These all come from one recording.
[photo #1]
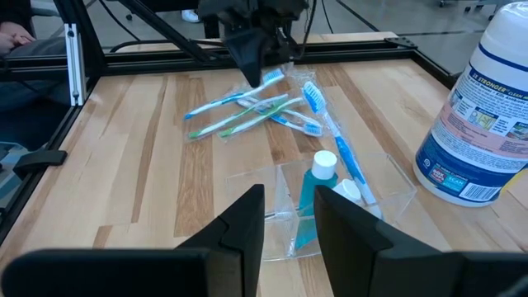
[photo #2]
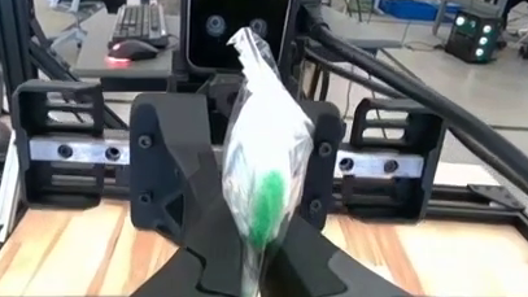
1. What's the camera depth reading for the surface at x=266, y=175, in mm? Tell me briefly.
Roughly 82 millimetres from the viewpoint.
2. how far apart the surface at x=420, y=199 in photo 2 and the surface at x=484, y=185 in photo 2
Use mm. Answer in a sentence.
That's roughly 612 millimetres.
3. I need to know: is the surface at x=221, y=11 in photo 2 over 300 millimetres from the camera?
nope
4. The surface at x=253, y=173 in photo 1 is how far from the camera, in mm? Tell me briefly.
About 375 millimetres from the camera.
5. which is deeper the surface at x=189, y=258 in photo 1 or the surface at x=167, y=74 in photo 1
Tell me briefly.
The surface at x=167, y=74 in photo 1, by depth.
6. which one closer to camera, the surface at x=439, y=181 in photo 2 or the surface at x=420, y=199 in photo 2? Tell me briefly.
The surface at x=420, y=199 in photo 2.
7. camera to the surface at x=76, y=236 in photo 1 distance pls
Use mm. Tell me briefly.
301 millimetres or so.
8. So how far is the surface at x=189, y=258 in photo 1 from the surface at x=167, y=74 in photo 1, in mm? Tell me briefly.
Approximately 605 millimetres.
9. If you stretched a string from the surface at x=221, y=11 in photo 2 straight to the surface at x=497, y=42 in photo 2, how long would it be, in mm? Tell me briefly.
Somewhere around 5230 millimetres.
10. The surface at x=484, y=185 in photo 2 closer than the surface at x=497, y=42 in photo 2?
yep
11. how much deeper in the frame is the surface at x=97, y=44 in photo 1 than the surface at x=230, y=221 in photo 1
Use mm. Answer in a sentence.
The surface at x=97, y=44 in photo 1 is 458 millimetres farther back.
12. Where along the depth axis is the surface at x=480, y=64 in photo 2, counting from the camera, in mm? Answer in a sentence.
Its depth is about 4773 millimetres.
